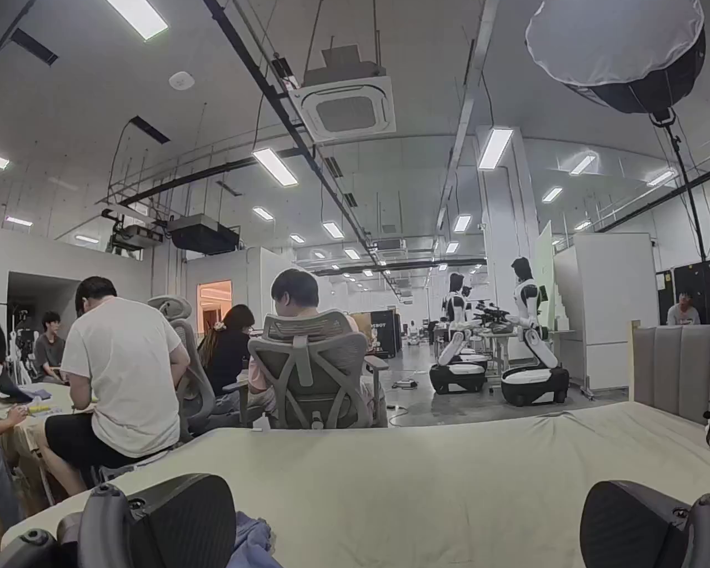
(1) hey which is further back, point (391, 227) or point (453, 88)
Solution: point (391, 227)
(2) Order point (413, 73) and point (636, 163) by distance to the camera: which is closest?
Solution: point (413, 73)
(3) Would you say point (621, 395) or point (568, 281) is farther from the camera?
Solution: point (568, 281)
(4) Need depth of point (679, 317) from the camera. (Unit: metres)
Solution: about 2.43 m
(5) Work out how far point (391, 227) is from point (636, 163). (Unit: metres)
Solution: about 7.05 m
